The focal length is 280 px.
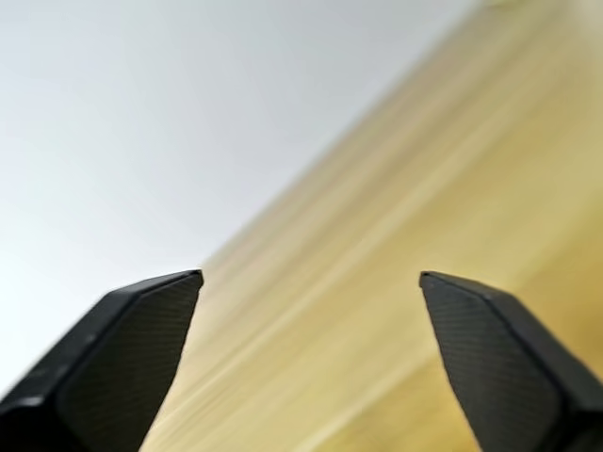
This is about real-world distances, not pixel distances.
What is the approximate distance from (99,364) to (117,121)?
502 millimetres

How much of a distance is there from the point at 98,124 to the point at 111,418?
1.682 feet

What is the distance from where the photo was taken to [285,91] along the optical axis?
478 mm

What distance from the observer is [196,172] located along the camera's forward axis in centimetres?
48.9

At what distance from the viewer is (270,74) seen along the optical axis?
1.519 feet

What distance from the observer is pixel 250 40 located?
440 mm

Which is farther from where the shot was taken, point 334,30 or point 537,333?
point 334,30

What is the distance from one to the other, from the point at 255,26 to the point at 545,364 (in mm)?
533

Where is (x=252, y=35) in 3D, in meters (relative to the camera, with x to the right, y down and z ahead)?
(-0.082, -0.316, 0.438)

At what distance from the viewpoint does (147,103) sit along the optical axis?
0.437m

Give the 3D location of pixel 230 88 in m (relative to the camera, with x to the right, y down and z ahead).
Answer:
(-0.120, -0.244, 0.456)

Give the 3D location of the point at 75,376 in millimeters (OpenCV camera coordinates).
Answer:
(-39, 23, 48)

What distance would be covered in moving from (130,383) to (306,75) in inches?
20.35

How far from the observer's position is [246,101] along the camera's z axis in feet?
1.534

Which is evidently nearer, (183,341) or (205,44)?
(183,341)

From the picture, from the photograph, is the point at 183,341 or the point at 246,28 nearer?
the point at 183,341

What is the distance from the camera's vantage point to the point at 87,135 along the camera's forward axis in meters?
0.434

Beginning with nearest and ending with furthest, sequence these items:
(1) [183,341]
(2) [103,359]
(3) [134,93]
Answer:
(2) [103,359]
(1) [183,341]
(3) [134,93]

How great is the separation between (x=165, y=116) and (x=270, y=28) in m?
0.212

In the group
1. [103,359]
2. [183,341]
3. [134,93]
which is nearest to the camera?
[103,359]

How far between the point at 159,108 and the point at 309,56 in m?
0.253

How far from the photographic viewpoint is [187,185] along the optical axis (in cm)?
49.2

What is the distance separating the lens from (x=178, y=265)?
540mm
